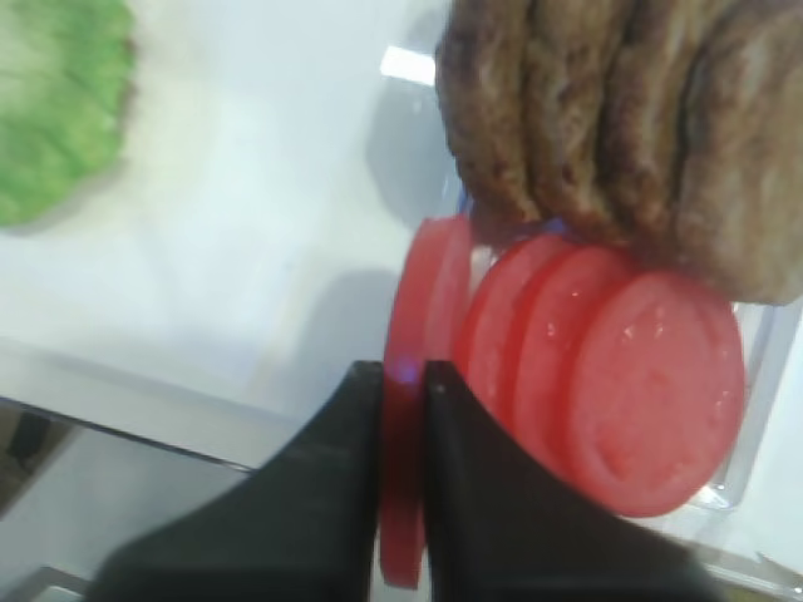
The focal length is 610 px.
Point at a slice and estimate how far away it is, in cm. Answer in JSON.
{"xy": [656, 373], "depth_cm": 19.4}
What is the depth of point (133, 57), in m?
0.228
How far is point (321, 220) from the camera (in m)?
0.229
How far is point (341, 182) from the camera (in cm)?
22.7
